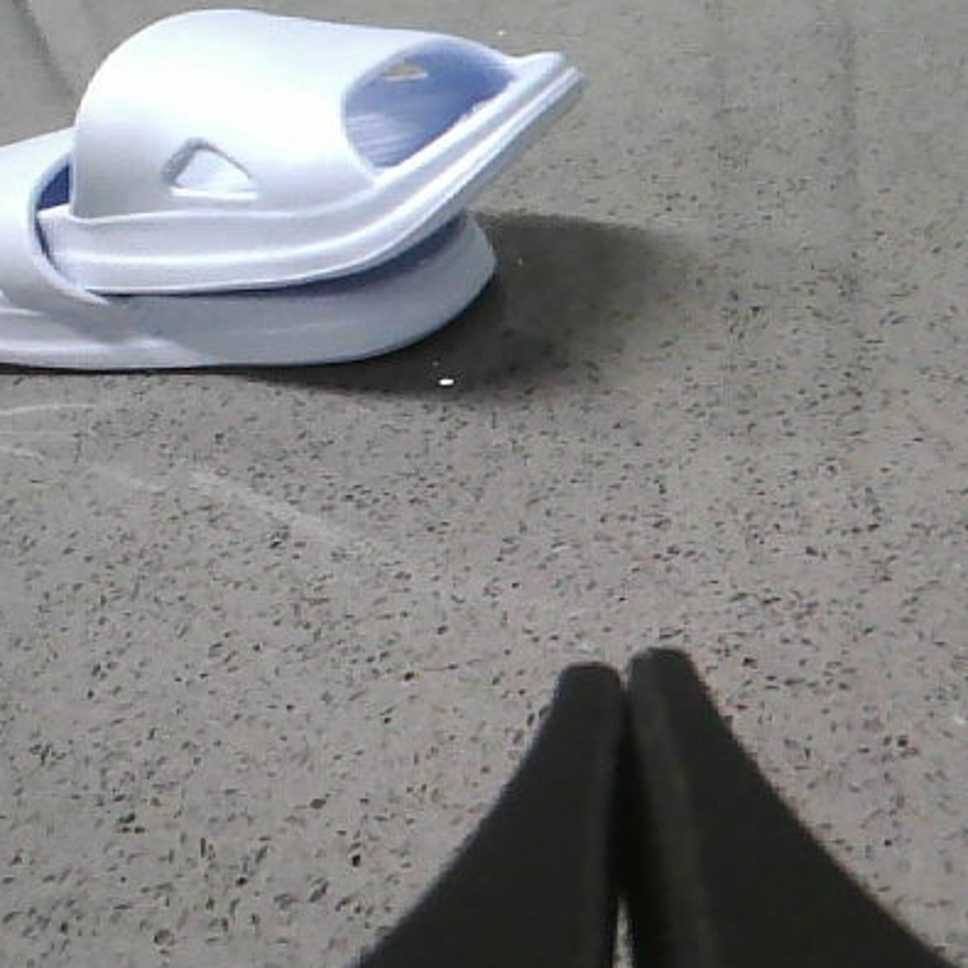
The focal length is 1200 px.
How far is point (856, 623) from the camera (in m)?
0.250
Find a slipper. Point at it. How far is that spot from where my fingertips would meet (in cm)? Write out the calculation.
Where the fingertips would meet: pixel (636, 746), depth: about 11.7 cm
Slipper: pixel (253, 194), depth: about 30.8 cm
Forward = object depth - fingertip depth = 30.8 - 11.7 = 19.1 cm
Right of the fingertips: about -9.7 cm
Down from the fingertips: about -9.0 cm
Total distance = sqrt(forward^2 + right^2 + down^2) = sqrt(19.1^2 + (-9.7)^2 + (-9.0)^2) = 23.2 cm
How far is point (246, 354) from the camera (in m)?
0.364
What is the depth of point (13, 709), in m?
0.274
